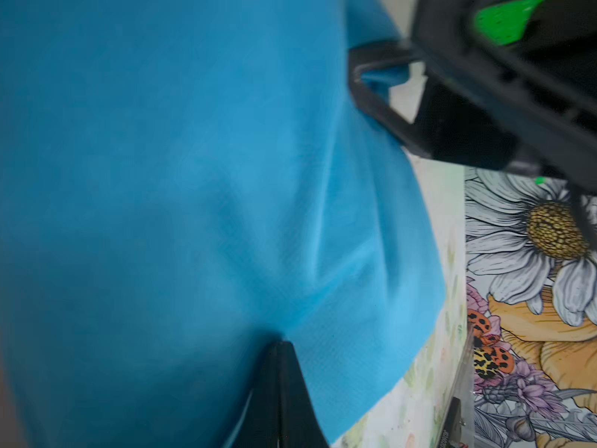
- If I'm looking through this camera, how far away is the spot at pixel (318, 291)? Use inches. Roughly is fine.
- I'd say 4 inches.
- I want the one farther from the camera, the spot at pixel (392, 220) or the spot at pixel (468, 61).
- My answer is the spot at pixel (392, 220).
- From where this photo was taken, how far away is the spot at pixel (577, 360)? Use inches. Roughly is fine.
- 20 inches.
